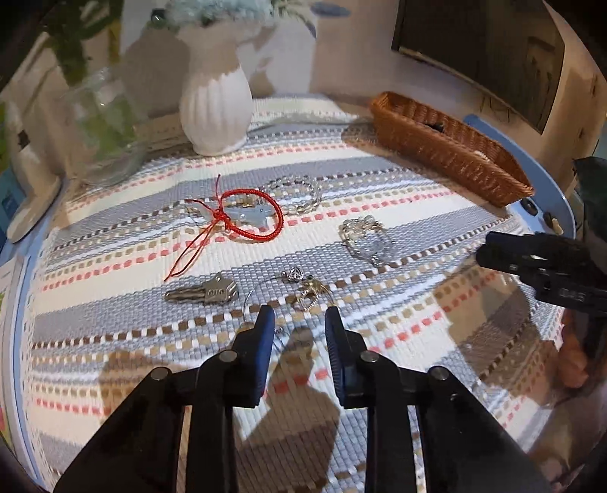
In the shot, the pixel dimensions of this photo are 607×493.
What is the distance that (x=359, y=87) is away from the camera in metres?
0.376

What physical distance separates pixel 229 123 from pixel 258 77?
173 mm

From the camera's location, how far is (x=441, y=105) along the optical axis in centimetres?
45.2

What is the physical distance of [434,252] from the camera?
19.8 cm

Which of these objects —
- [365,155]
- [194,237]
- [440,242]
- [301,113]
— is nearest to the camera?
[194,237]

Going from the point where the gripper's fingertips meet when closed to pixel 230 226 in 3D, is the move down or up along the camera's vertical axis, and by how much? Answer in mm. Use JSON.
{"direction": "up", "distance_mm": 56}

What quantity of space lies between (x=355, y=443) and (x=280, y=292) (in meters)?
0.115

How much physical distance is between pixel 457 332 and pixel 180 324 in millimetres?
208

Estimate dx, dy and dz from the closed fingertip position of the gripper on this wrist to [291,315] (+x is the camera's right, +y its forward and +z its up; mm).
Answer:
(-7, 22, -7)

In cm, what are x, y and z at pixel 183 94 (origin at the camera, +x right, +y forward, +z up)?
(-13.6, 19.7, 18.3)

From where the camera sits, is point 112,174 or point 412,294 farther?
point 112,174

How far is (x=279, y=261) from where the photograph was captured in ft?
0.586

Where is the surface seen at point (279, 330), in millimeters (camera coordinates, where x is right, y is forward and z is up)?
(-15, 145, -50)

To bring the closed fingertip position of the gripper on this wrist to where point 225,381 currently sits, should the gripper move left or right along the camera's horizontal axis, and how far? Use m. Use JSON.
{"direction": "left", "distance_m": 0.025}

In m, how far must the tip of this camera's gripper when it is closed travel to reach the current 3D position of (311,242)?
0.076

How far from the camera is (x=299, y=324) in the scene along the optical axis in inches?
5.87

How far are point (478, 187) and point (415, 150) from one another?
0.117 meters

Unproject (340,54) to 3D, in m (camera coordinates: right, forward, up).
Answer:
(0.070, 0.310, 0.366)

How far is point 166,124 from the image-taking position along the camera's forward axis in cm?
28.4

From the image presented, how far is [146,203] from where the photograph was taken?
20.9 cm

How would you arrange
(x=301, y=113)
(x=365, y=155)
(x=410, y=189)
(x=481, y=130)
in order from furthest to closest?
1. (x=481, y=130)
2. (x=301, y=113)
3. (x=365, y=155)
4. (x=410, y=189)

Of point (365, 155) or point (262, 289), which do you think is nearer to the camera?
point (262, 289)

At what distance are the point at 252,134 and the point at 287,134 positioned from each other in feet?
0.173

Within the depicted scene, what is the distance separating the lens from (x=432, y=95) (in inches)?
16.55

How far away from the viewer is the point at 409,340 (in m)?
0.146

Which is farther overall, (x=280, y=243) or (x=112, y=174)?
(x=112, y=174)

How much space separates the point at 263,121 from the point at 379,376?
1.207 ft
